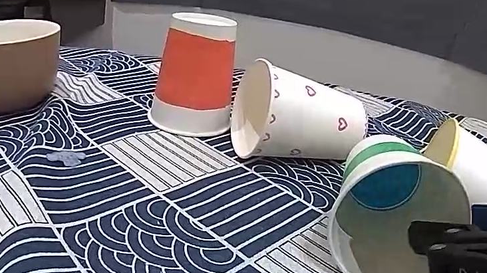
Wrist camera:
Prompt: If something struck the beige mug on its left as seen in the photo, would the beige mug move toward the middle or the edge of the frame?
Response: the middle

Prompt: Sweeping across the image from its left edge, which of the orange-banded cup near 193,90 or the beige mug would the gripper draw level with first?
Response: the beige mug

Prompt: After a left-right flip of the image, is the heart-print cup near 286,114 to the right or left of the orange-banded cup near 193,90?
Response: left

Prompt: In a y-up frame laid over the photo, is the y component of the offset vector from the heart-print cup near 286,114 toward the beige mug positive or negative?
Response: positive

Prompt: Does a band rising from the image's bottom edge touch the beige mug before it touches the heart-print cup near 286,114?
Response: no

